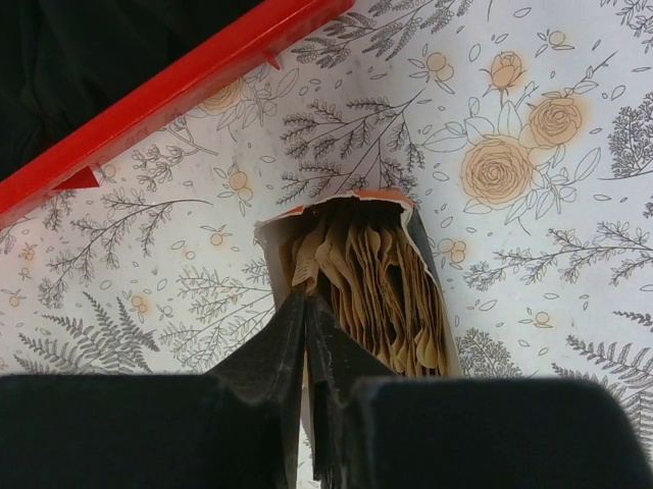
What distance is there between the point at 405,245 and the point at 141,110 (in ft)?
0.46

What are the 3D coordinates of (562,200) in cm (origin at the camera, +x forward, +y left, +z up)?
(25.7, -13.4, 2.5)

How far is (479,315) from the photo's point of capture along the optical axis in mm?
274

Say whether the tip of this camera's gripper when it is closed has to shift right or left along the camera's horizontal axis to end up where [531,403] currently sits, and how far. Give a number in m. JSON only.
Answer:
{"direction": "right", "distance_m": 0.022}

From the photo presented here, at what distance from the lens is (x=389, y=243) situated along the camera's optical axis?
160 millimetres

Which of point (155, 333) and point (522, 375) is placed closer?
point (522, 375)

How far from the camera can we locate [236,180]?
284 millimetres

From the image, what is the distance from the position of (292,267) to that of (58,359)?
266mm

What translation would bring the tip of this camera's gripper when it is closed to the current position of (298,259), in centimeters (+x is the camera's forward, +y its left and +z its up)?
(1.5, 0.3, 1.4)

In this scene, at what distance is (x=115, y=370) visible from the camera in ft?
1.06

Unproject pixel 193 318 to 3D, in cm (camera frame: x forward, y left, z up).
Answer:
(30.5, 9.4, -5.2)

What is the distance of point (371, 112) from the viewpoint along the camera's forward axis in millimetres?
265

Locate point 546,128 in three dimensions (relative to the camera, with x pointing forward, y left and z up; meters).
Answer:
(0.252, -0.123, 0.065)

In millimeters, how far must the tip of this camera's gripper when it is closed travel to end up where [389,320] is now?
35

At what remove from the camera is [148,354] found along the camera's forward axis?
0.32 m

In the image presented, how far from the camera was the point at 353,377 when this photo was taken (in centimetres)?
7.9

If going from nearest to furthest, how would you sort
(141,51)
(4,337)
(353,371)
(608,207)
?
(353,371)
(141,51)
(608,207)
(4,337)

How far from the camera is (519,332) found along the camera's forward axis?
0.27 metres

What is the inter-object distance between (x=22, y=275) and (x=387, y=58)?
0.30 metres

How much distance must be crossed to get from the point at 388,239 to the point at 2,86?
22.7 cm

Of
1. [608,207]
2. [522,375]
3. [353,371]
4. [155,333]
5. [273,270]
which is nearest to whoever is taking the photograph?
[353,371]

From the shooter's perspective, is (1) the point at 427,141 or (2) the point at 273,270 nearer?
(2) the point at 273,270

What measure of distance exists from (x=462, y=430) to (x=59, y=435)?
0.093 ft

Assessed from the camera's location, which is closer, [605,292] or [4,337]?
[605,292]

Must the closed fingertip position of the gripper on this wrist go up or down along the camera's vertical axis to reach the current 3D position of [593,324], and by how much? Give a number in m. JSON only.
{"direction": "down", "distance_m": 0.027}

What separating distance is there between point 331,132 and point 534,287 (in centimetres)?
15.3

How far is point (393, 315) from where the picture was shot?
16.3 centimetres
